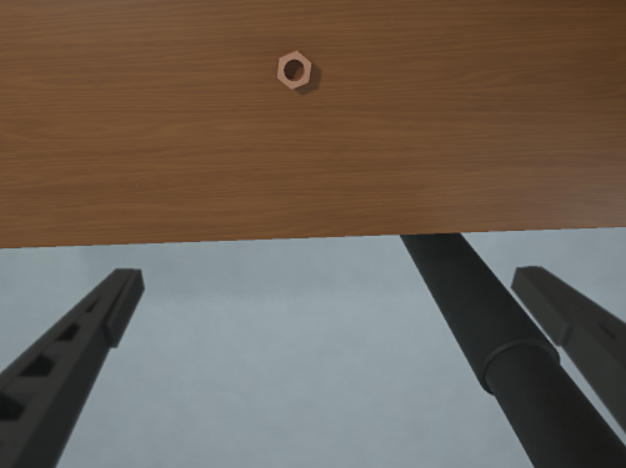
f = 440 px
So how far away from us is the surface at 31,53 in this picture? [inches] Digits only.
13.3
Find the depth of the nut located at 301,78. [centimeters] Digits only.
35.2
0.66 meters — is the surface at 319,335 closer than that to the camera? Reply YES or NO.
NO
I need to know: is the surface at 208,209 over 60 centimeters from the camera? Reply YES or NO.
NO
